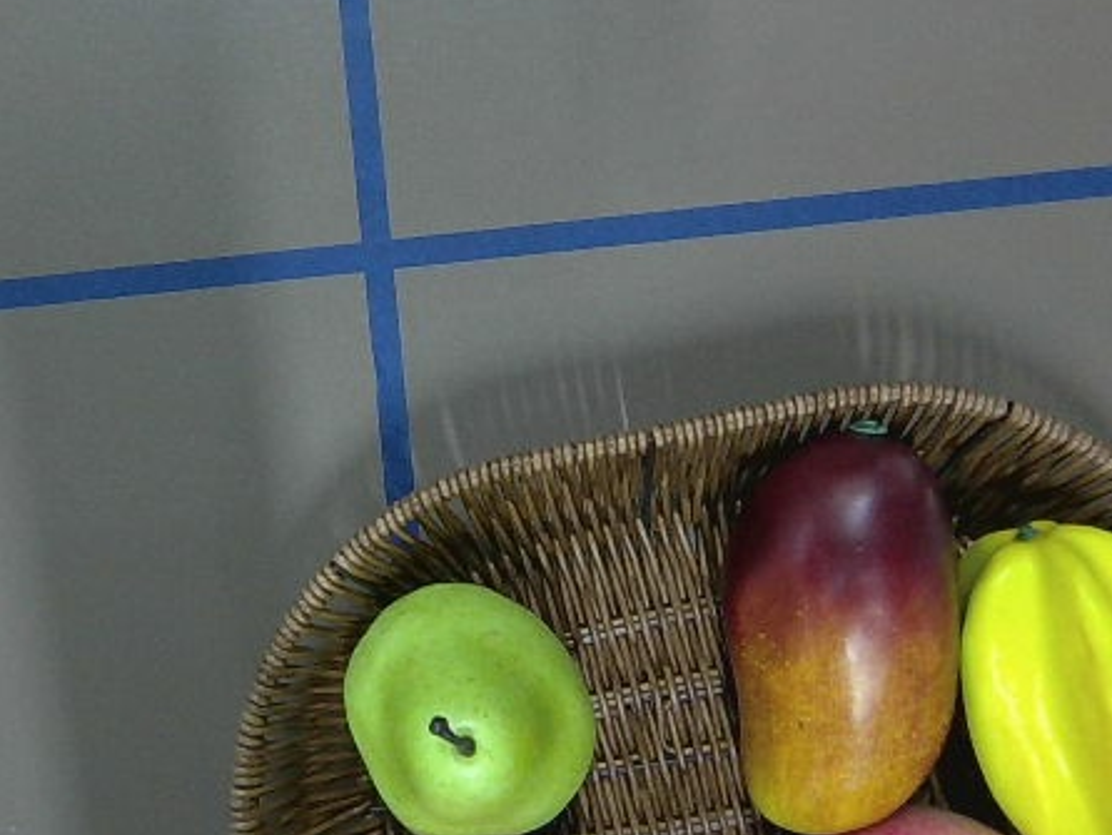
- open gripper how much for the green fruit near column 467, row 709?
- 6.9 cm
